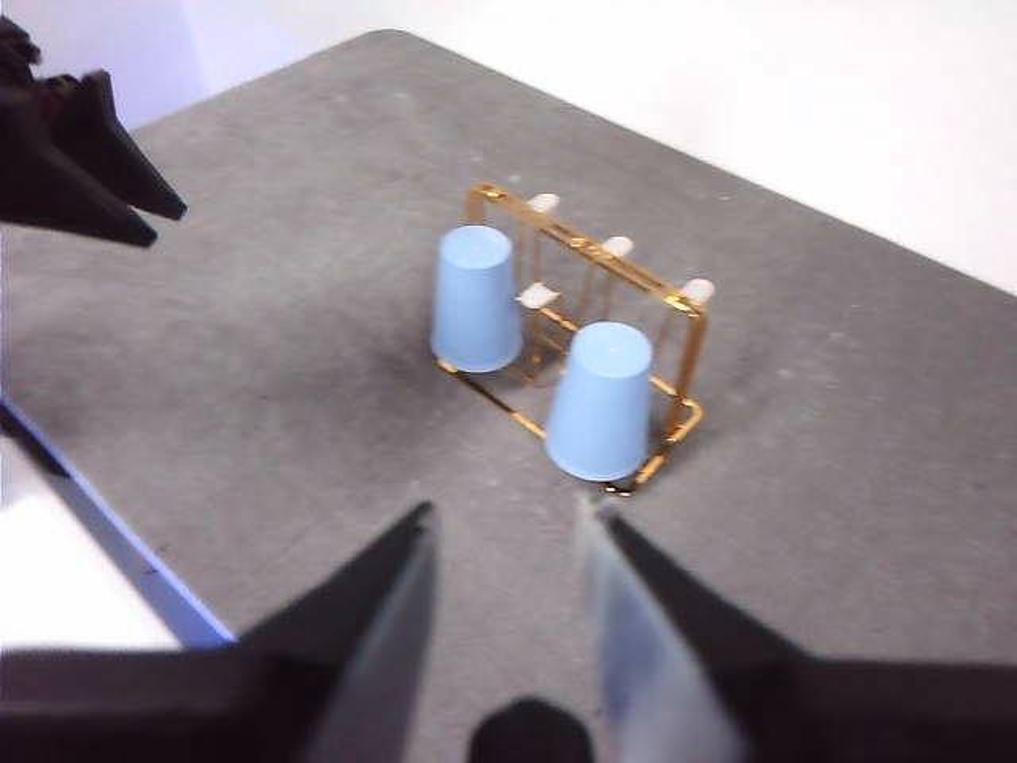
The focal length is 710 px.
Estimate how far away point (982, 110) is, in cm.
69.6
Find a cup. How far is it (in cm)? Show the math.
Position in the image: (598, 422)
Edge pixels: (595, 479), (601, 321)
Span in the image = sqrt((601 - 595)^2 + (479 - 321)^2) = 158 px
Physical span ≈ 12.3 cm
Depth = focal length * physical span / span in the image = 710 * 12.3 / 158 = 55.3 cm
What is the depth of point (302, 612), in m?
0.087
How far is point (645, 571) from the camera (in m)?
0.102
